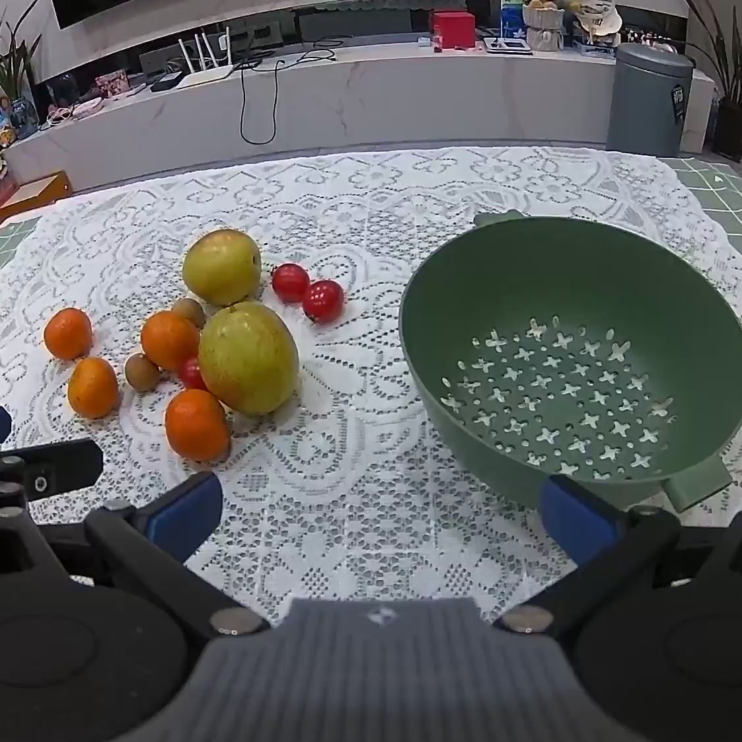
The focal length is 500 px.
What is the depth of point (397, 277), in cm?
41.1
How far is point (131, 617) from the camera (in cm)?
5.1
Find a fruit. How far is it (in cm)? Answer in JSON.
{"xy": [249, 355], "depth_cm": 28.6}
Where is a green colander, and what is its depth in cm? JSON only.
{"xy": [568, 346], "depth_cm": 34.0}
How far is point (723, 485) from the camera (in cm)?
17.1
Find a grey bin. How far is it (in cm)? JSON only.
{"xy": [653, 80], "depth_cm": 110.5}
